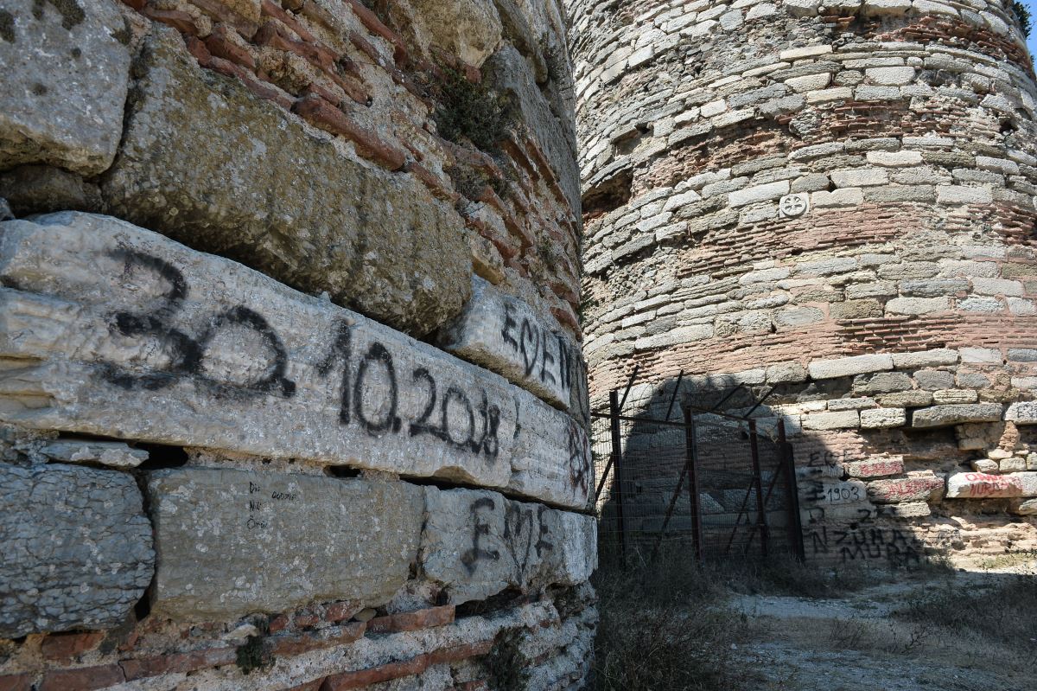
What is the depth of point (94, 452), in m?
1.370
